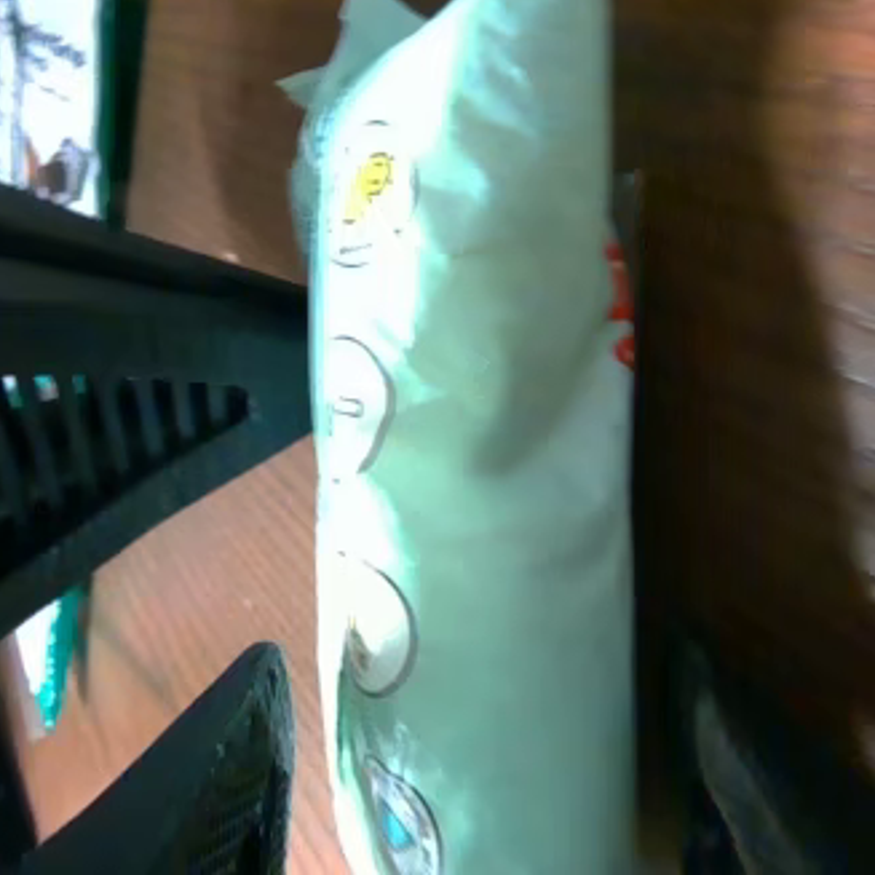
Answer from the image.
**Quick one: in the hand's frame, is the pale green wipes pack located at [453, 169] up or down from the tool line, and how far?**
5.7 cm up

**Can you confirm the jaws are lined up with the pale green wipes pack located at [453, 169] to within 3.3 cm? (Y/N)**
N

